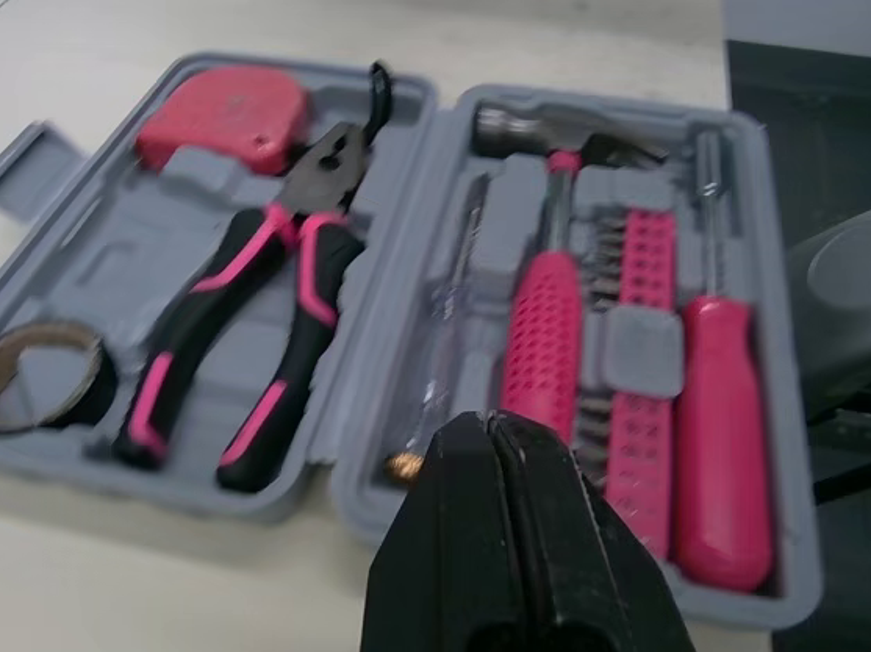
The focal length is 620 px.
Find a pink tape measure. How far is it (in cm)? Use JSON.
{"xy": [238, 127], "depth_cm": 24.4}
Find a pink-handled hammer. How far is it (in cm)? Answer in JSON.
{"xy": [549, 291], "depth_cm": 19.7}
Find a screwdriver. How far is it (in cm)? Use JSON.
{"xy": [720, 432], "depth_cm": 17.2}
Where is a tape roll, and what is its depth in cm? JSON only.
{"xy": [35, 380], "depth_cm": 18.5}
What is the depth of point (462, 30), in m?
0.332
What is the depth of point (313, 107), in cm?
26.5
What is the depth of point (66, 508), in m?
0.172
